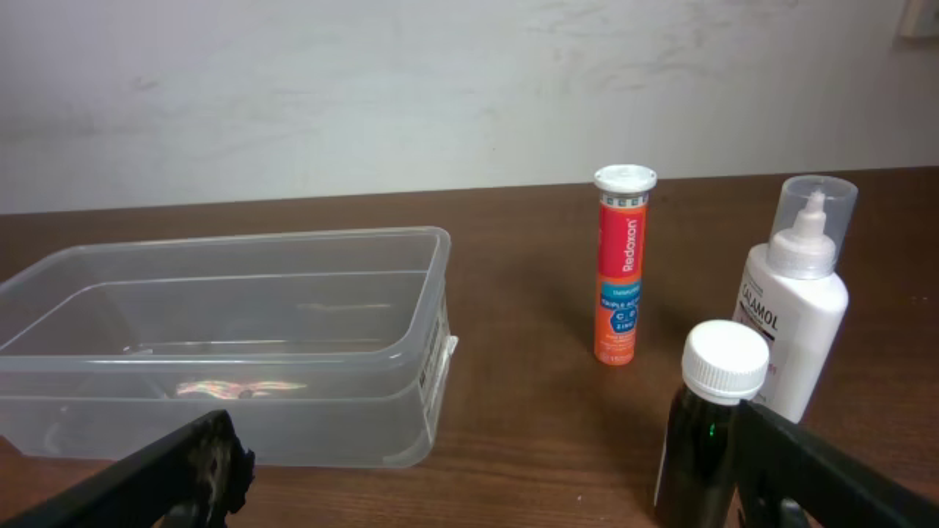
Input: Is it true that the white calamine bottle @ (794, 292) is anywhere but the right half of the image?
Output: no
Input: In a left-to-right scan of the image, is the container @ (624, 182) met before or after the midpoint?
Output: after
